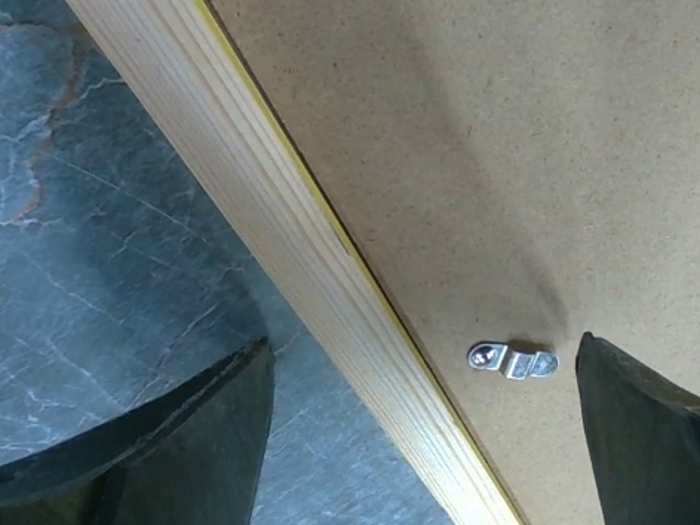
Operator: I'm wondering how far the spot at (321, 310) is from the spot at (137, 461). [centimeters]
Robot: Roughly 5.2 centimeters in a straight line.
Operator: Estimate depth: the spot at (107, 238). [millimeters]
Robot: I'd say 135 millimeters.
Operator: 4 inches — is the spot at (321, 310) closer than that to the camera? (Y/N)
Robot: N
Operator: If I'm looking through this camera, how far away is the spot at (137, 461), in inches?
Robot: The camera is 3.3 inches from the spot at (137, 461).
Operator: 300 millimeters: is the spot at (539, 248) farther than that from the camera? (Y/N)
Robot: N
